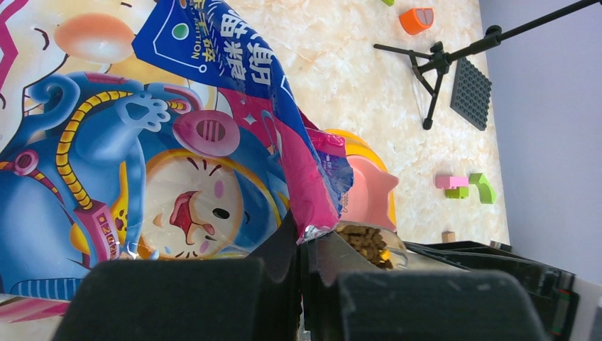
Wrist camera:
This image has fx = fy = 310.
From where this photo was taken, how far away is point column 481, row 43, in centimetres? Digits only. 47.5
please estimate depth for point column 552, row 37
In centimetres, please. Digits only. 68.8
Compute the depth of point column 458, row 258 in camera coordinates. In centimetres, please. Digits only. 27.1
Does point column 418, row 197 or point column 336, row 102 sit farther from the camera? point column 418, row 197
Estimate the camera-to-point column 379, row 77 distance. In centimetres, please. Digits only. 54.3
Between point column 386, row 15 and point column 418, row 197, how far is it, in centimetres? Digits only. 34.3
